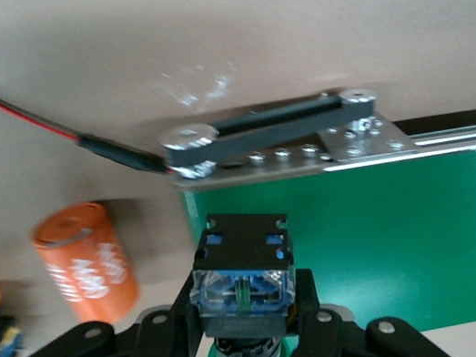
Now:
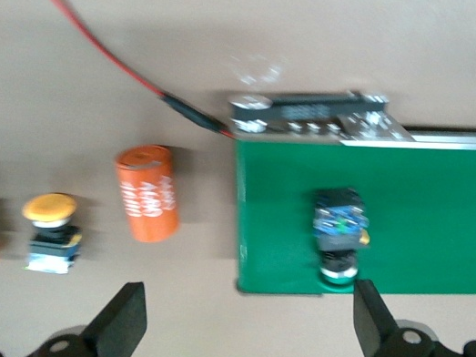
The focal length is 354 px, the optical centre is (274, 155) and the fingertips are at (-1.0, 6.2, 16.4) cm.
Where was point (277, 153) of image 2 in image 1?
[236, 200]
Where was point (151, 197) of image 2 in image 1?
[89, 275]
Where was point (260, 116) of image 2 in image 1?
[206, 154]
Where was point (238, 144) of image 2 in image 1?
[182, 196]
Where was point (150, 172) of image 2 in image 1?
[81, 245]
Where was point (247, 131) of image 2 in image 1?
[191, 178]
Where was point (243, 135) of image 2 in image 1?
[187, 184]
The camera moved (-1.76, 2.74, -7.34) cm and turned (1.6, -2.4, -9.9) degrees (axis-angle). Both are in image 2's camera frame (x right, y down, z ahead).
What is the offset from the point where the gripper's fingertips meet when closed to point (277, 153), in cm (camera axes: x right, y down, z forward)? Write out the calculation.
Match in image 1: (236, 200)
Lens distortion: small
Without the rotation = (236, 200) rotated by (-1.6, 2.4, 9.9) degrees = (243, 204)
Parallax in y = 204 − 153 = 51 px
Pixels from centre = 204 − 155 = 49 px
Depth = (focal length × move down − pixels from centre × move ahead) / parallax = (354 × 2.74 − 49 × (-7.34)) / 51 = (969.96 − (-359.66)) / 51 = 1329.62 / 51 = 26.1 cm
Right of the camera = (x − centre x) × depth / focal length = (277 − 274) × 26.1 / 354 = 0.2 cm
Down from the camera = (y − centre y) × depth / focal length = (153 − 155) × 26.1 / 354 = -0.1 cm
From the fingertips = (right, down, depth) − fingertips = (0.2, -0.1, 26.1) − (-1.0, 6.2, 16.4) = (1.2, -6.3, 9.7) cm
Between the fingers? no
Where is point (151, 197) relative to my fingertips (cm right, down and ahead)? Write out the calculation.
Match in image 1: (89, 275)
Lens distortion: small
Without the rotation = (89, 275) rotated by (-1.6, 2.4, 9.9) degrees = (88, 251)
Parallax in x = 88 − 151 = -63 px
Pixels from centre = 88 − 274 = -186 px
Depth = (focal length × move right − pixels from centre × move ahead) / parallax = (354 × (-1.76) − (-186) × (-7.34)) / (-63) = (-623.04 − 1365.24) / (-63) = -1988.28 / (-63) = 31.6 cm
Right of the camera = (x − centre x) × depth / focal length = (151 − 274) × 31.6 / 354 = -11.0 cm
Down from the camera = (y − centre y) × depth / focal length = (197 − 155) × 31.6 / 354 = 3.7 cm
From the fingertips = (right, down, depth) − fingertips = (-11.0, 3.7, 31.6) − (-1.0, 6.2, 16.4) = (-10.0, -2.5, 15.2) cm
Between the fingers? no
